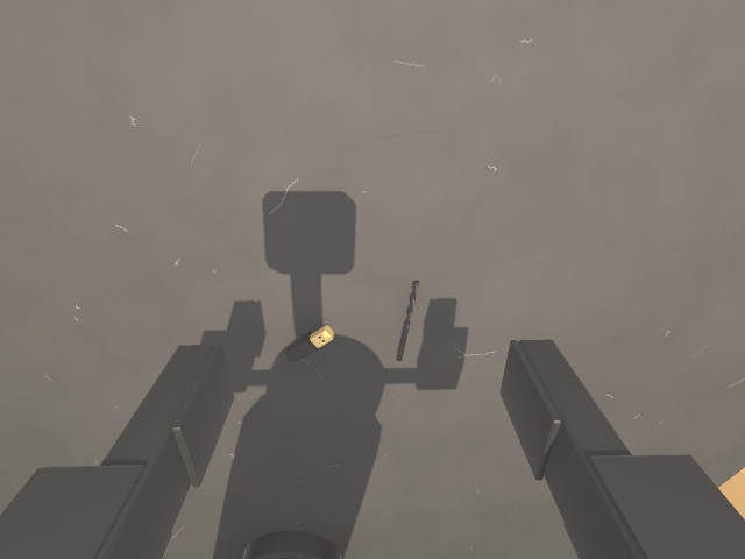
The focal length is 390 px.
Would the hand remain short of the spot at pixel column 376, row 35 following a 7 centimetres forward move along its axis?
yes
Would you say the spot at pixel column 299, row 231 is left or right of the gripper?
left
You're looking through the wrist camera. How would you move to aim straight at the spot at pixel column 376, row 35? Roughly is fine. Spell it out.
right one centimetre, up ten centimetres
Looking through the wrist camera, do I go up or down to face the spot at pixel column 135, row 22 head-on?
up
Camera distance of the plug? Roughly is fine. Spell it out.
twenty-three centimetres
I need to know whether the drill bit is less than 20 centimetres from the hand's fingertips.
yes
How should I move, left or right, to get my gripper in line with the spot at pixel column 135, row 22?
left
